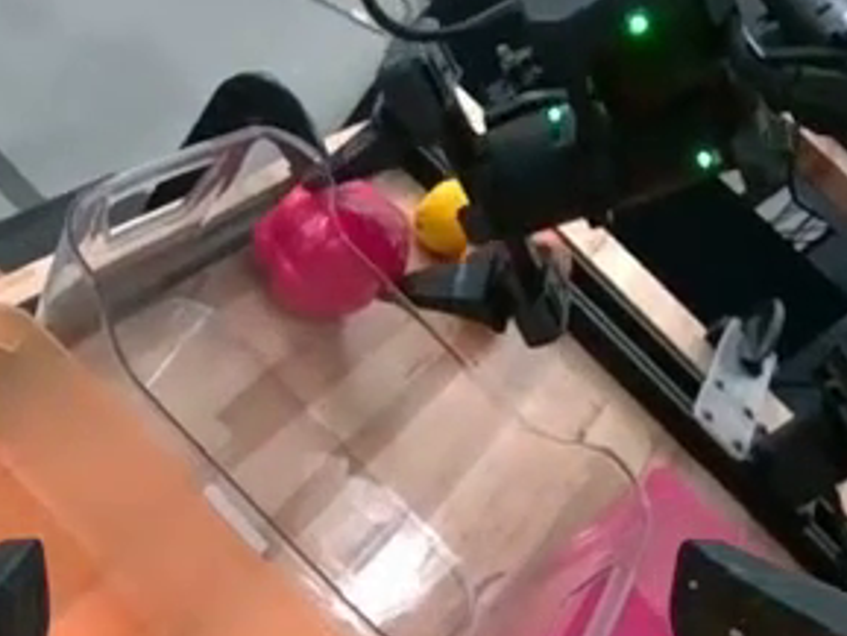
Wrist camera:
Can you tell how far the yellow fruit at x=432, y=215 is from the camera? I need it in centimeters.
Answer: 64cm
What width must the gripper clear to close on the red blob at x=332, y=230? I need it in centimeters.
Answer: 9cm
